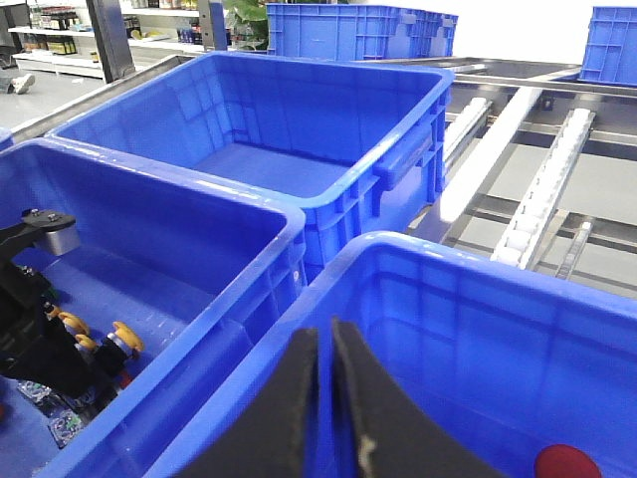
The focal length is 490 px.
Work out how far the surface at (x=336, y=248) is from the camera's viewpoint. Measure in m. approx. 0.452 m
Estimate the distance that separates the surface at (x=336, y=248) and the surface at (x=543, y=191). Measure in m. approx. 0.349 m
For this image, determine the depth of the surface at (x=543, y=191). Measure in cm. approx. 64.9 cm
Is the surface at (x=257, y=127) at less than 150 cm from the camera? yes
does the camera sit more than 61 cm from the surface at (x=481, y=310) no
